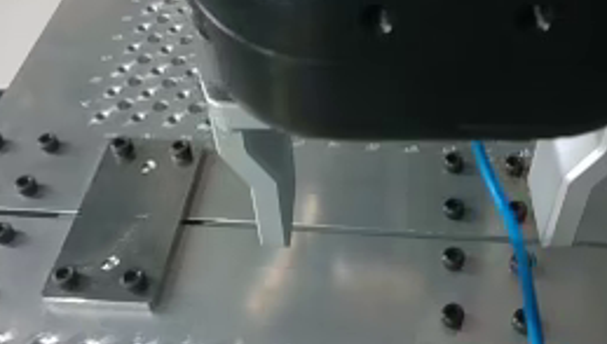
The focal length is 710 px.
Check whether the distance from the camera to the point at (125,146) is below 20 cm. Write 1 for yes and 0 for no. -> 0
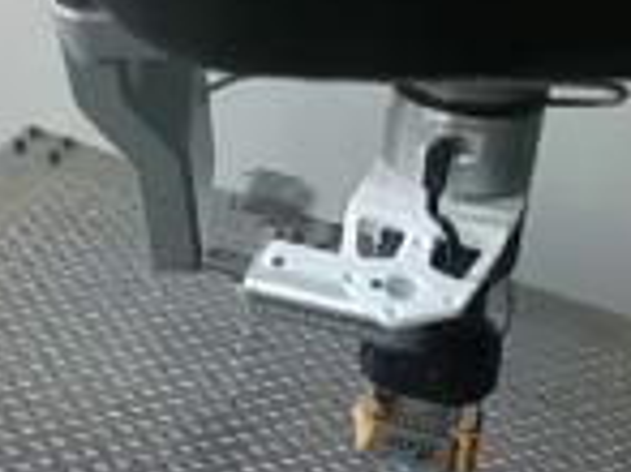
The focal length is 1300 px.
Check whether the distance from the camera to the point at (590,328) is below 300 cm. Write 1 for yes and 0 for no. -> 1
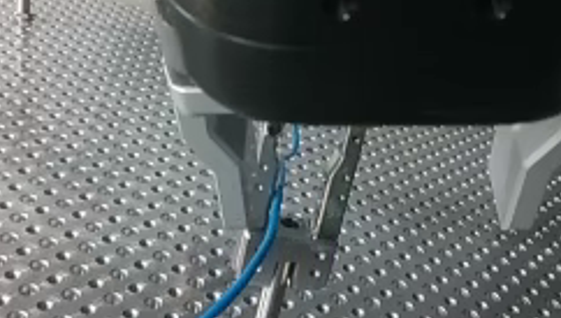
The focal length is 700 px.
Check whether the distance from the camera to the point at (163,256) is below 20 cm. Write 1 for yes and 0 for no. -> 0
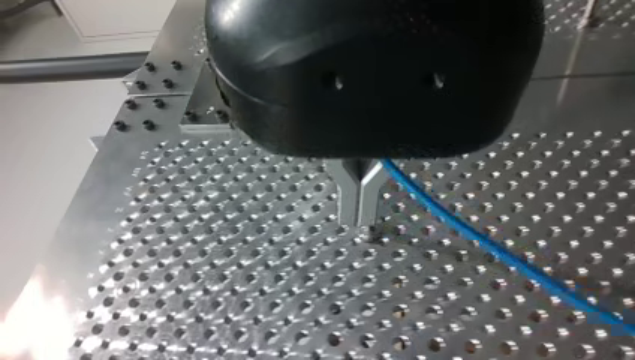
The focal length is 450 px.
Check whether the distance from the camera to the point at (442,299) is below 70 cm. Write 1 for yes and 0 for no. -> 1
